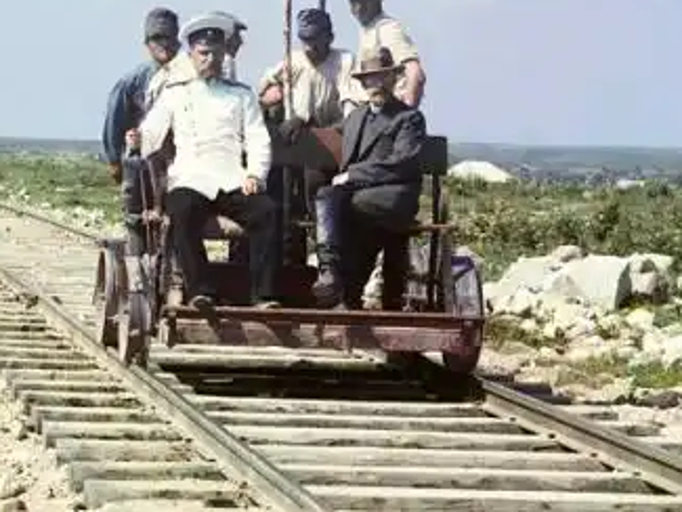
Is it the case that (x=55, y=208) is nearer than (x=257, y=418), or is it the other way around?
(x=257, y=418)

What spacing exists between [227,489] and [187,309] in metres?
2.49

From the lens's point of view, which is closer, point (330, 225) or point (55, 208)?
point (330, 225)

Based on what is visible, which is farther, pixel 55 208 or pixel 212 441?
pixel 55 208

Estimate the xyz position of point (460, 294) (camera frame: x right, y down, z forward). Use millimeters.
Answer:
(667, 215, 10963)

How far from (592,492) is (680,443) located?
139 cm

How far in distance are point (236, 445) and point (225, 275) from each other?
3087mm

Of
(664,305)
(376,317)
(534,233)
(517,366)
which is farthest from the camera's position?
(534,233)

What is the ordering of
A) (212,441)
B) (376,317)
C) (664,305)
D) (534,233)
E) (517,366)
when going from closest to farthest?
(212,441)
(376,317)
(517,366)
(664,305)
(534,233)

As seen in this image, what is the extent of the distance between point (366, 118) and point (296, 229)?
132 cm

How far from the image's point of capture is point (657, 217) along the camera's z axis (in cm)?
3152

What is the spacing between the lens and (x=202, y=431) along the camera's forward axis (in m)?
9.10

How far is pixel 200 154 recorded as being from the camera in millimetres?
10662

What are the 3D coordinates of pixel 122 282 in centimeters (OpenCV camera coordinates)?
(-131, 16, 1155)

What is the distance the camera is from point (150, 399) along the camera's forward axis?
10.4m

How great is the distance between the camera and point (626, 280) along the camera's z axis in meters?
16.5

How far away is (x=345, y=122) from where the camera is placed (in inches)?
429

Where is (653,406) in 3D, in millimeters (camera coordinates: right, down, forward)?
(1849, 886, 11745)

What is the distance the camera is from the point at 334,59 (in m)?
11.7

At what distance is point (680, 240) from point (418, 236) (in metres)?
12.8

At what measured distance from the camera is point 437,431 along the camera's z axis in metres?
9.78

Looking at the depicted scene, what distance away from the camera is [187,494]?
793 centimetres

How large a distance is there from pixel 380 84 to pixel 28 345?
11.3ft
